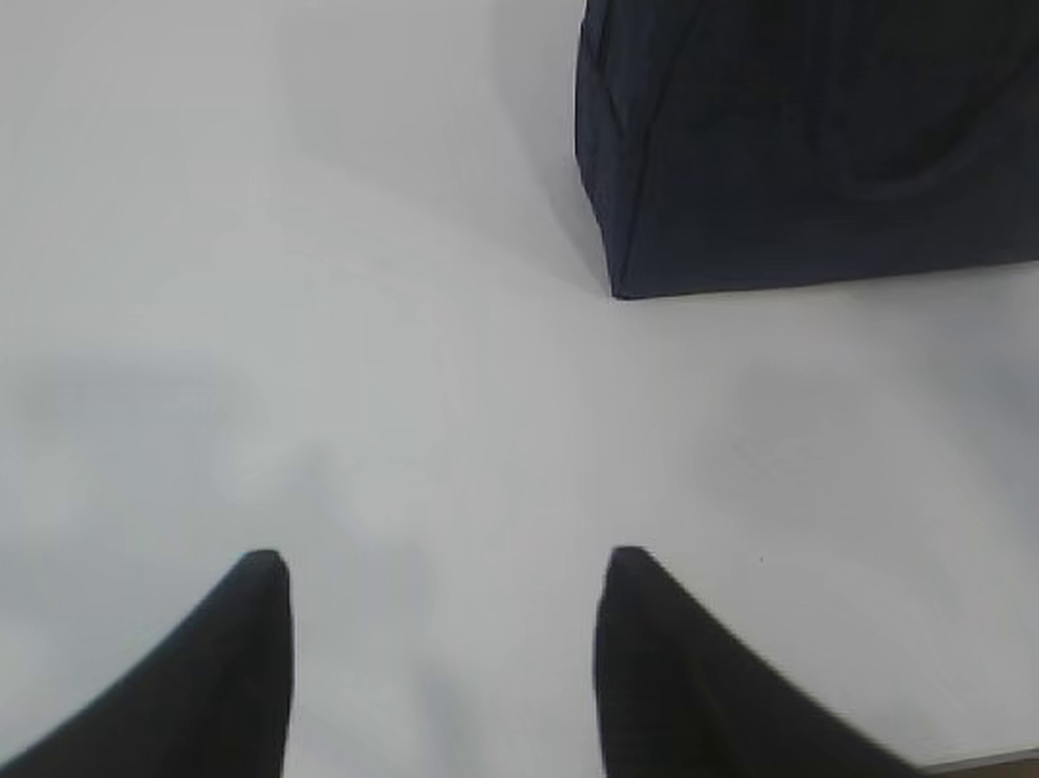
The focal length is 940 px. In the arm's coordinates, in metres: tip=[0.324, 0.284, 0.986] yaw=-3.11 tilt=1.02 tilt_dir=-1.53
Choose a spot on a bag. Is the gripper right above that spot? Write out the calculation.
Bag: at (790, 71)
Spot straight below the gripper: below the image
Error right in the image ≈ 0.103 m
Error up in the image ≈ 0.199 m
Image right, in the arm's axes = (cos(yaw), sin(yaw)) = (cos(-3.11), sin(-3.11)) = (-1.000, -0.032)
Image up, in the arm's axes = (-sin(yaw), cos(yaw)) = (0.032, -1.000)
Move = error right × image right + error up × image up = 0.103 × (-1.000, -0.032) + 0.199 × (0.032, -1.000) = (-0.097, -0.202) m
Target = tip + move = (0.324, 0.284) + (-0.097, -0.202) = (0.227, 0.082) m
Length of the move = √((-0.097)² + (-0.202)²) = 0.224 m
Lined up (within 0.02 m)? 0.224 ≥ 0.02, so no
